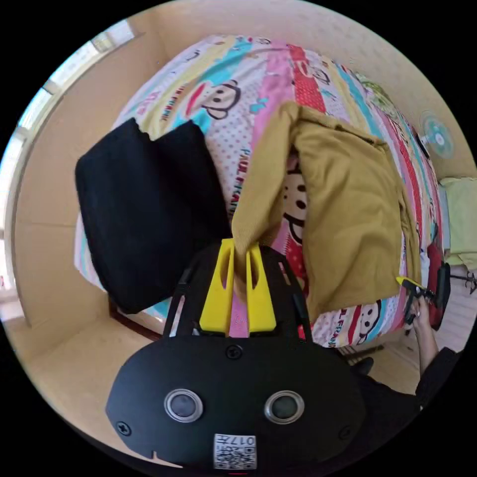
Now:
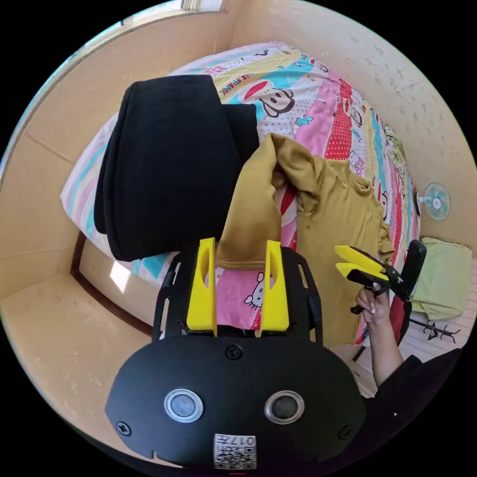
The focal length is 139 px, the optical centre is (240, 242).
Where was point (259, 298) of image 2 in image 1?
hidden
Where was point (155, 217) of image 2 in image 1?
[134, 283]
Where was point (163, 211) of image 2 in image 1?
[137, 277]
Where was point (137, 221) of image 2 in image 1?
[123, 290]
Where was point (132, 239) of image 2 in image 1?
[127, 303]
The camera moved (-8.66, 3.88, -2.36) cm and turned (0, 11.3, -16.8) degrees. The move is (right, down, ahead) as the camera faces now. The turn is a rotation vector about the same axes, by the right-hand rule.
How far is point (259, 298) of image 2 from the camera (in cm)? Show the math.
Same point in image 1: hidden, so can't triangulate
Depth by eye ≈ 28.0 cm
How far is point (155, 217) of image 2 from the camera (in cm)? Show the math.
Same point in image 1: (134, 283)
Lens distortion: too large to triangulate
Depth by eye ≈ 15.1 cm
